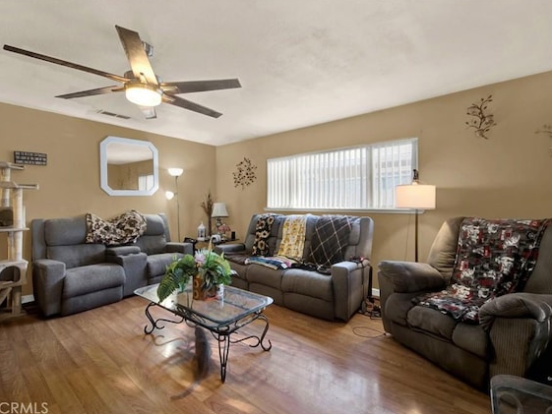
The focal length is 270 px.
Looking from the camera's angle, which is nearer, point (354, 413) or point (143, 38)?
point (354, 413)

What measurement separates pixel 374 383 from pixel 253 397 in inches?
32.1

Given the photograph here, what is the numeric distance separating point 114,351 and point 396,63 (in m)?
3.31

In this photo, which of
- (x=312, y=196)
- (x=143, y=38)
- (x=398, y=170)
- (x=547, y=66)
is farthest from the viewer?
(x=312, y=196)

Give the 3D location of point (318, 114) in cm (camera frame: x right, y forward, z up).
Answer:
(55, 356, 121)

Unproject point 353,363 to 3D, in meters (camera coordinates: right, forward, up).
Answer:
(0.58, 2.06, -1.18)

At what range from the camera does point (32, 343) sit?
2244 millimetres

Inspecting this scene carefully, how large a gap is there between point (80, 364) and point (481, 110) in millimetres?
4197

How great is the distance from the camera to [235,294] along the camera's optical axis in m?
2.36

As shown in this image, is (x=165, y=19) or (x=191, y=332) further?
(x=191, y=332)

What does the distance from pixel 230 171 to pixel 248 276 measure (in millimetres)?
2456

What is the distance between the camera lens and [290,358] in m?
2.11

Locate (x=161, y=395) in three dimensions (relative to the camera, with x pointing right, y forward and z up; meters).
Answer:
(-0.72, 1.67, -1.18)

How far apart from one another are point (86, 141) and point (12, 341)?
250 cm

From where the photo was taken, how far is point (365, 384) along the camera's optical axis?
1.82 metres

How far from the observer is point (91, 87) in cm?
260

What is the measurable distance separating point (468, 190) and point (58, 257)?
4697 mm

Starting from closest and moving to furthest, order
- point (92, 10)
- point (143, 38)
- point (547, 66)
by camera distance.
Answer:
1. point (92, 10)
2. point (143, 38)
3. point (547, 66)

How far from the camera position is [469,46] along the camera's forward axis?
208 centimetres

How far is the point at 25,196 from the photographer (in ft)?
10.3

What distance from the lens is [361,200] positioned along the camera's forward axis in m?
3.63

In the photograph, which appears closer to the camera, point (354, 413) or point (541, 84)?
point (354, 413)

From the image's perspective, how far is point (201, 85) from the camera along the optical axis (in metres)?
1.91
